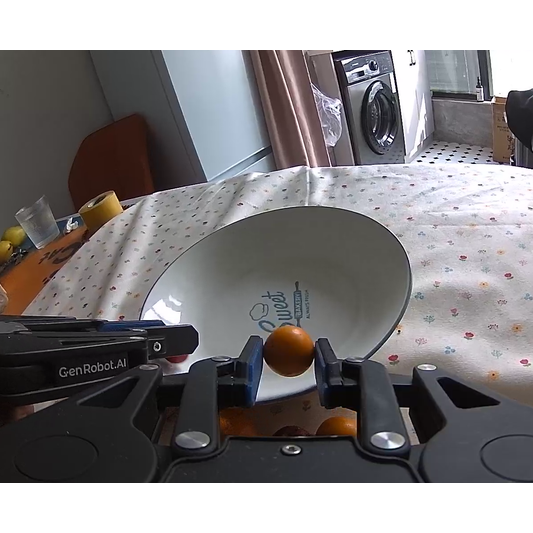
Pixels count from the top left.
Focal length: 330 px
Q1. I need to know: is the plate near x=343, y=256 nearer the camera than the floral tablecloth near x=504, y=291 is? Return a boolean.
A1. False

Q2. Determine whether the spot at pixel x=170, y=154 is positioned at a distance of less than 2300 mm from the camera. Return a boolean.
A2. True

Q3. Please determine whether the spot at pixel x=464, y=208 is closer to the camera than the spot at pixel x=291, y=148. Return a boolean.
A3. True

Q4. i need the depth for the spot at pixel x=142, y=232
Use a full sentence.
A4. The depth of the spot at pixel x=142, y=232 is 458 mm.

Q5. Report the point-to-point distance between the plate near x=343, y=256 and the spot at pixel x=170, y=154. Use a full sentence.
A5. The plate near x=343, y=256 and the spot at pixel x=170, y=154 sit about 966 mm from each other.

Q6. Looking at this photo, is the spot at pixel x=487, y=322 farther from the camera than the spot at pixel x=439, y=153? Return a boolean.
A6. False

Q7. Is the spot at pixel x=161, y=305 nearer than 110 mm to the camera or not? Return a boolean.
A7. False

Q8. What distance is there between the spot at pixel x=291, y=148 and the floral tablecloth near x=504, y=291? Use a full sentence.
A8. The floral tablecloth near x=504, y=291 lies at a distance from the spot at pixel x=291, y=148 of about 1123 mm.

